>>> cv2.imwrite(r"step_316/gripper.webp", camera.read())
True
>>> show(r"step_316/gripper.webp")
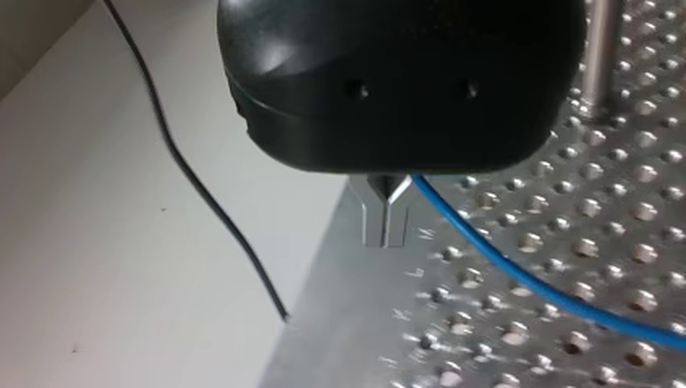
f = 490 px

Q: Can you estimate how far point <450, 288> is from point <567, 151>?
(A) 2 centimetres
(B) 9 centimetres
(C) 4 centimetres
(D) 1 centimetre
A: (B)
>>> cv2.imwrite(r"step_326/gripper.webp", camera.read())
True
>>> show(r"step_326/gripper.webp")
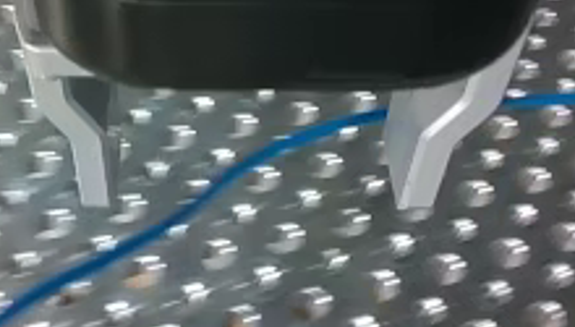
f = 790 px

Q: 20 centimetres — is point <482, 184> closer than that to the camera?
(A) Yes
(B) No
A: (B)
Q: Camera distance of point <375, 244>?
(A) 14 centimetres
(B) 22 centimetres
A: (B)
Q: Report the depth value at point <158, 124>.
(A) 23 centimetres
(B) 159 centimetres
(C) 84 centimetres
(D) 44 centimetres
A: (A)
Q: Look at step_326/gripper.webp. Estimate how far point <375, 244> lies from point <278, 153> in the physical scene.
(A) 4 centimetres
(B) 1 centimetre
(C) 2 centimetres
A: (A)
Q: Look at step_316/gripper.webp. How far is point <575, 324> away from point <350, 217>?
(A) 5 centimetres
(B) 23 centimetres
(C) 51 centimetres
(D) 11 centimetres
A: (D)
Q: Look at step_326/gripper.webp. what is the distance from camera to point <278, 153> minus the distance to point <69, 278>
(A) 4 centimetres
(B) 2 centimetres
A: (A)
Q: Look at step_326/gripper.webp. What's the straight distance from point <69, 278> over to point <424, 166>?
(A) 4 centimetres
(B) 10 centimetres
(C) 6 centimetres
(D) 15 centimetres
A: (B)
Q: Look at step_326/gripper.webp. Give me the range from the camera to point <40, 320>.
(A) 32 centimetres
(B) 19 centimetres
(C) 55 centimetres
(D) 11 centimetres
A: (B)
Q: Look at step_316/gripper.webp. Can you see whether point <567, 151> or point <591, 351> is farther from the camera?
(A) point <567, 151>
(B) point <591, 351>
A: (A)
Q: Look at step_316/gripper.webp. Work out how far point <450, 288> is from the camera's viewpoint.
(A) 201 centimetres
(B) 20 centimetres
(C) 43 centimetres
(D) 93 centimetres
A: (B)
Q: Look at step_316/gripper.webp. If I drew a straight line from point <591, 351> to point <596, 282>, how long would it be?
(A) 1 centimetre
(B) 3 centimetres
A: (B)
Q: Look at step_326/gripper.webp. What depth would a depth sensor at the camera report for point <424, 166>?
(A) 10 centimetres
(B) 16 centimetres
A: (B)
